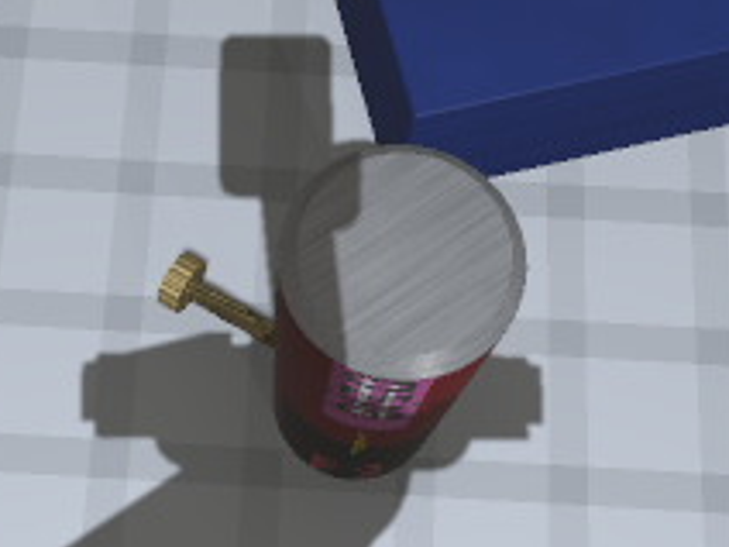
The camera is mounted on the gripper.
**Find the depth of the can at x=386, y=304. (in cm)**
21.8cm

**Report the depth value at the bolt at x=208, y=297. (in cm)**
34.2cm

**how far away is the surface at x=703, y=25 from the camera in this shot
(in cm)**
33.9cm

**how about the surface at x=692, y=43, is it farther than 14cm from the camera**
yep

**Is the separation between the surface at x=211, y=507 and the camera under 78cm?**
yep

